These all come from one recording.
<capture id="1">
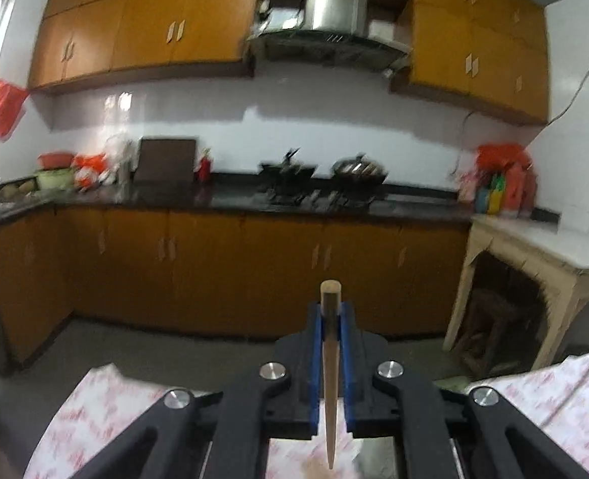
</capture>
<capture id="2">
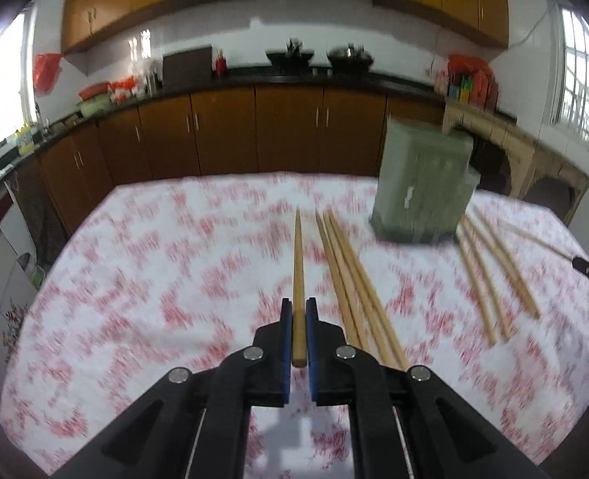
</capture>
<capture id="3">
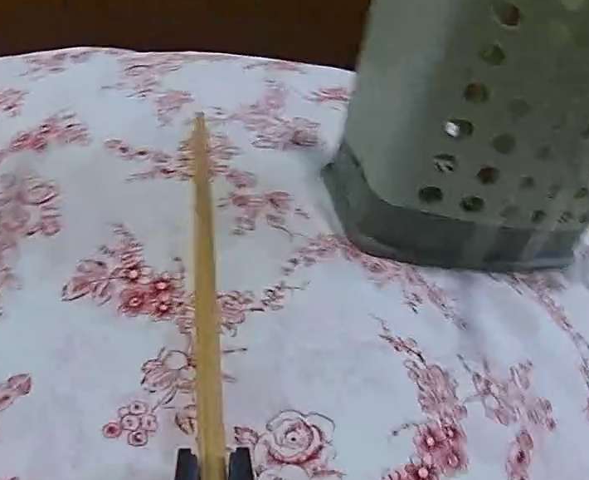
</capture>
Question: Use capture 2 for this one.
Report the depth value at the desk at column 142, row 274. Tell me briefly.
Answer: 0.24 metres.

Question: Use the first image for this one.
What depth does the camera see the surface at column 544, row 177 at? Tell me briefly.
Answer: Looks like 1.61 metres.

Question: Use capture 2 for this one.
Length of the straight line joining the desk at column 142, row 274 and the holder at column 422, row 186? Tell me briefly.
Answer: My estimate is 0.34 metres.

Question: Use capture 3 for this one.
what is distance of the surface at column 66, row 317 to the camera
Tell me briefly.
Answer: Somewhere near 0.15 metres.

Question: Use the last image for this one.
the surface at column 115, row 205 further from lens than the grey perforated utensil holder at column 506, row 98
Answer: Yep

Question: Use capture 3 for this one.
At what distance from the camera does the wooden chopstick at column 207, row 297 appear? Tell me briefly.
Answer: 0.16 metres or so.

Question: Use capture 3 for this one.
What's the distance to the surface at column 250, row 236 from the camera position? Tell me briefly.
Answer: Its depth is about 0.19 metres.

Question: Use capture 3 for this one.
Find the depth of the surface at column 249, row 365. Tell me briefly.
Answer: The surface at column 249, row 365 sits about 0.15 metres away.

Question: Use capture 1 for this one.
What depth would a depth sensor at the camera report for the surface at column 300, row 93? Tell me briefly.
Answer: I'd estimate 1.79 metres.

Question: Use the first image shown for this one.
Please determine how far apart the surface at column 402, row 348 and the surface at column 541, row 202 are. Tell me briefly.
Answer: approx 1.42 metres

